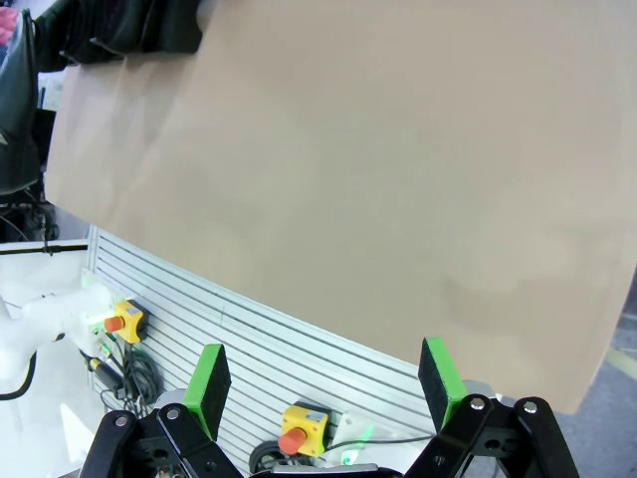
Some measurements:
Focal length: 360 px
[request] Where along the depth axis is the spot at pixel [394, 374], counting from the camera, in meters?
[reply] 0.562
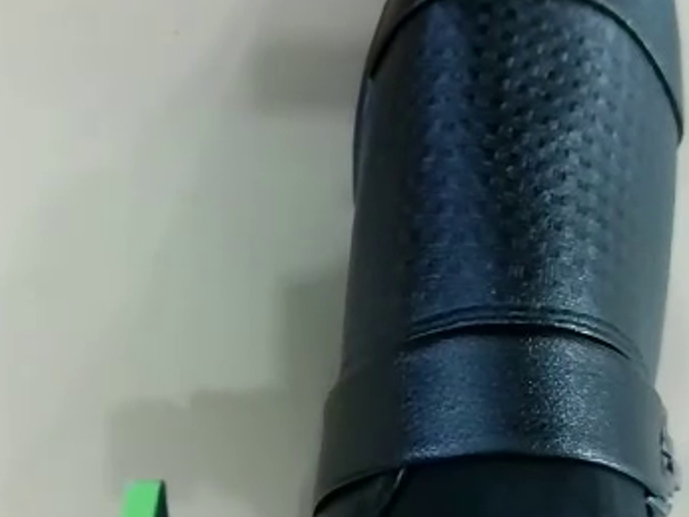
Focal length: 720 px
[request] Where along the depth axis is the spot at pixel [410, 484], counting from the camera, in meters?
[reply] 0.115
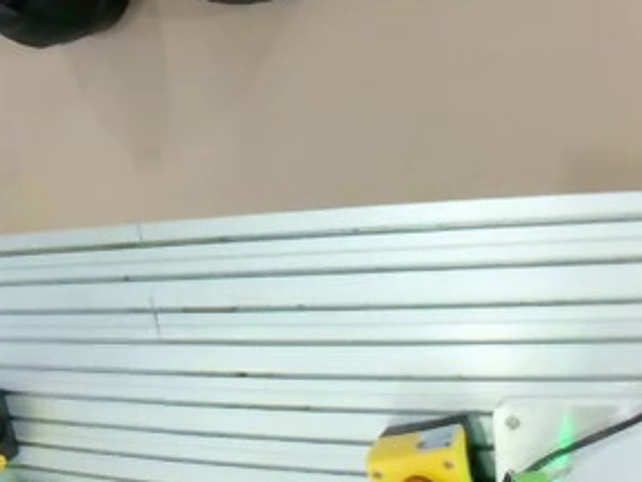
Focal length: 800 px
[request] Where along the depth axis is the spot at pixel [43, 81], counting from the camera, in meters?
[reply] 0.507
